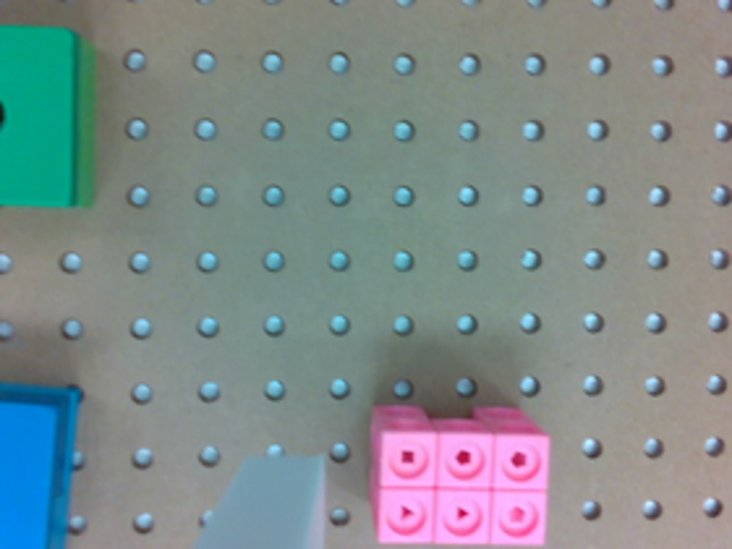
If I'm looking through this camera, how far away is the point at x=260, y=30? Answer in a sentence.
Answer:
I'd say 0.303m.
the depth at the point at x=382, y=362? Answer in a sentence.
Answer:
That's 0.316m.
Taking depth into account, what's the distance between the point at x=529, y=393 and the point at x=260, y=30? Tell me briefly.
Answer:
Roughly 0.177m in a straight line.
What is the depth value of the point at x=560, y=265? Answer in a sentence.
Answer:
Its depth is about 0.318m.
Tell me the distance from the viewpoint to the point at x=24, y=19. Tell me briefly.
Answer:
Estimated at 0.298m.
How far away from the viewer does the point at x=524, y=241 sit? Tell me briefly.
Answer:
Somewhere near 0.316m.
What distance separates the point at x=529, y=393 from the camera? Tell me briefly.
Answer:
Maybe 0.323m.
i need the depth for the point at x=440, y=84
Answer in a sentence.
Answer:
I'd say 0.309m.
